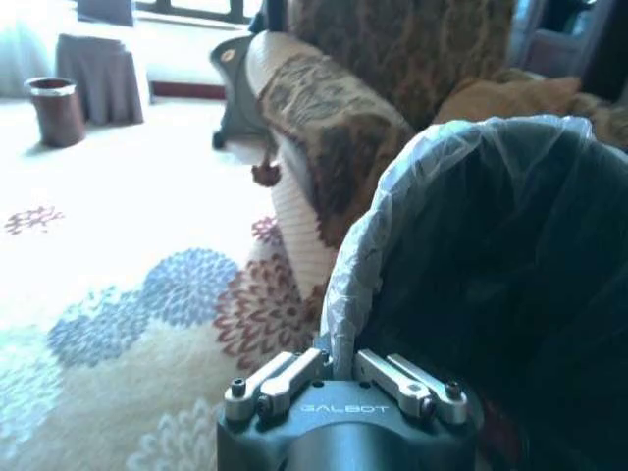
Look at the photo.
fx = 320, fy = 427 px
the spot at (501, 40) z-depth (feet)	4.2
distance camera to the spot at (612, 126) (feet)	3.3
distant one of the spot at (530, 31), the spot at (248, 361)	spot at (530, 31)
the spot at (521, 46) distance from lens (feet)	7.2
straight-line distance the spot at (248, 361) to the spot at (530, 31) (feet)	8.0
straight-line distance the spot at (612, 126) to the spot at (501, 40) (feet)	1.5
